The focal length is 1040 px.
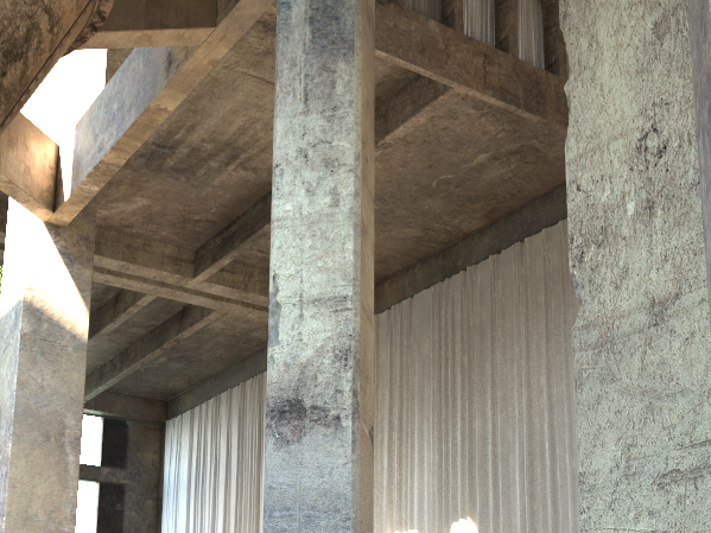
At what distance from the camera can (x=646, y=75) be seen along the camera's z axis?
139 inches

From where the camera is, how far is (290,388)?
3555mm

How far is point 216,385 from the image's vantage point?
25379mm

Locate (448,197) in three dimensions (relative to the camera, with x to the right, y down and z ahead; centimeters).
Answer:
(146, -105, 1705)

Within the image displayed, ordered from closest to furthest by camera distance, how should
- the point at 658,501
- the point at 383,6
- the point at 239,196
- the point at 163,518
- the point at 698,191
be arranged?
the point at 658,501 < the point at 698,191 < the point at 383,6 < the point at 239,196 < the point at 163,518

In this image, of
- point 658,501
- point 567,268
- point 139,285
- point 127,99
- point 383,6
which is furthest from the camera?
point 139,285

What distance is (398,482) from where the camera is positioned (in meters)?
17.9

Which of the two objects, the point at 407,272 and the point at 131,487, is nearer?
the point at 407,272

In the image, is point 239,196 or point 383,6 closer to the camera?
point 383,6

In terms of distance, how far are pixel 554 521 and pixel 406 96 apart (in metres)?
6.21

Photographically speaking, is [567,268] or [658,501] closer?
[658,501]

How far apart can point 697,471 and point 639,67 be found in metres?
1.36

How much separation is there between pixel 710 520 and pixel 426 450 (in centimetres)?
1488

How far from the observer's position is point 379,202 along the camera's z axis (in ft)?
56.4

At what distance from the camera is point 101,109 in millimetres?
8650

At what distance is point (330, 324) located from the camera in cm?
362

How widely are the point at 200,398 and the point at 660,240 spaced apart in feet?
77.0

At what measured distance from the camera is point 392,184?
16.6 metres

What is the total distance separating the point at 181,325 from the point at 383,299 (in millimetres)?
4352

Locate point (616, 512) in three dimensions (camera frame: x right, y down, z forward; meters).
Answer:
(0.80, 0.75, 3.15)

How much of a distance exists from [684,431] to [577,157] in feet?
3.62

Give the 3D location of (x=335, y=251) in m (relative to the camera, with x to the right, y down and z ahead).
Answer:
(-0.07, -0.05, 3.73)

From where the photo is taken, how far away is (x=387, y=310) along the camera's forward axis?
1958 centimetres
